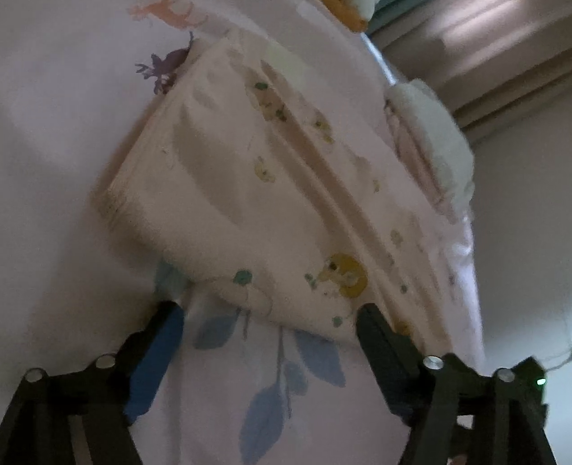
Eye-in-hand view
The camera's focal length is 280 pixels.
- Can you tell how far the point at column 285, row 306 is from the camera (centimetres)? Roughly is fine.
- 14 centimetres.
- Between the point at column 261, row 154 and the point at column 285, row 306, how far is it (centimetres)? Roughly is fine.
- 9 centimetres.
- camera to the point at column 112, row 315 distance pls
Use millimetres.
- 85 millimetres.
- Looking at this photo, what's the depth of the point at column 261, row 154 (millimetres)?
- 164 millimetres.
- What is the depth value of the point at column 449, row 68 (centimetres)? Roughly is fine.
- 102 centimetres.
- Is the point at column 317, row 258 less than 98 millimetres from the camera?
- No.
